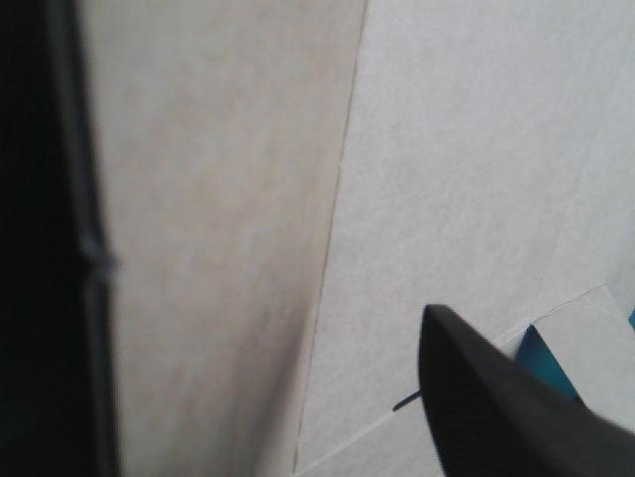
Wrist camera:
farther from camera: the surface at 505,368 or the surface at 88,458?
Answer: The surface at 505,368.
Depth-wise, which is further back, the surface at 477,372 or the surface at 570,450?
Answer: The surface at 477,372.
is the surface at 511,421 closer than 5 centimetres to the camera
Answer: No.
